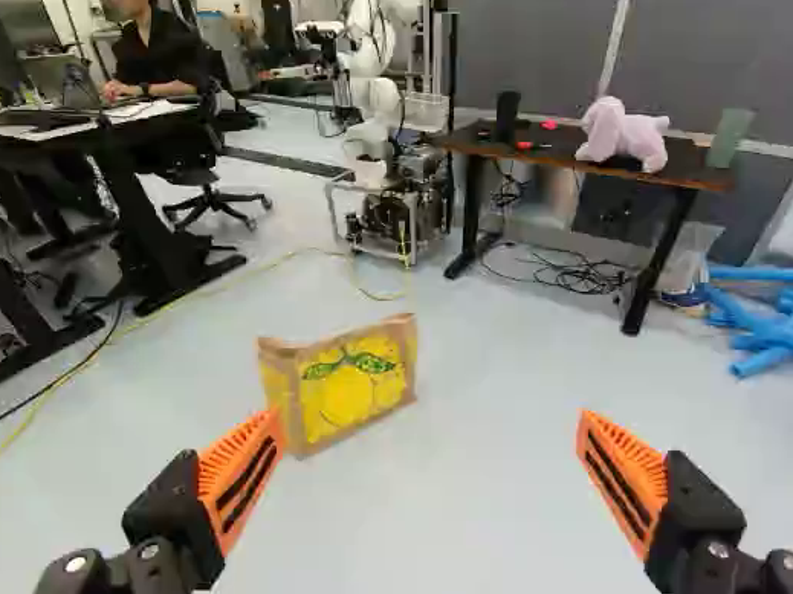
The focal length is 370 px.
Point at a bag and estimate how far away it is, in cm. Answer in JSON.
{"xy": [338, 387], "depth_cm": 113.6}
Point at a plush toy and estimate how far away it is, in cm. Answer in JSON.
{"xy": [624, 135], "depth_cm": 121.3}
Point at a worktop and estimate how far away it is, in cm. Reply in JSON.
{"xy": [540, 153], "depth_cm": 136.7}
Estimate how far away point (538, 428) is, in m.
1.193
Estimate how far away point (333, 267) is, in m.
1.961
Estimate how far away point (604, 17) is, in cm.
147.6
